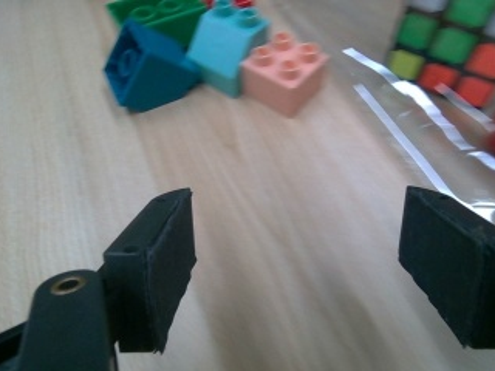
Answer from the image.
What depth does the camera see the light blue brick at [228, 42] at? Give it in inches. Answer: 6.5
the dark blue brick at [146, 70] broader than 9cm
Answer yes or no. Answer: no
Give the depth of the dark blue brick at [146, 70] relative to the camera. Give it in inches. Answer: 6.1
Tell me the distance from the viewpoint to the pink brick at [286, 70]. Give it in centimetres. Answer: 15.5
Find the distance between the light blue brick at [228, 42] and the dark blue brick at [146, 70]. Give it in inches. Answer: 1.7
